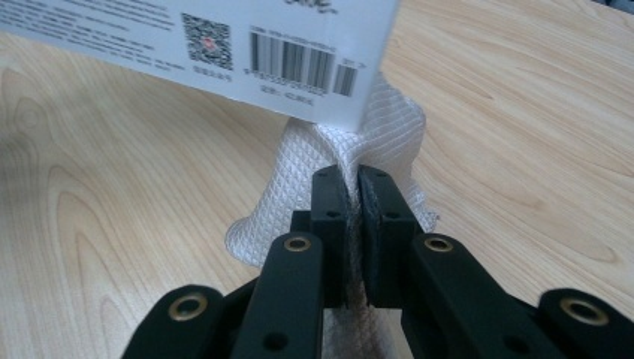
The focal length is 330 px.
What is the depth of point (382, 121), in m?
0.11
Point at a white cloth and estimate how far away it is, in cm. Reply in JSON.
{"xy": [317, 145], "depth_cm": 10.8}
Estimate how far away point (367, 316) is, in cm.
8.7
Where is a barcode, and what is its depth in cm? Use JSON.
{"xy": [292, 62], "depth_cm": 9.4}
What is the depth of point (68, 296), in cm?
17.2
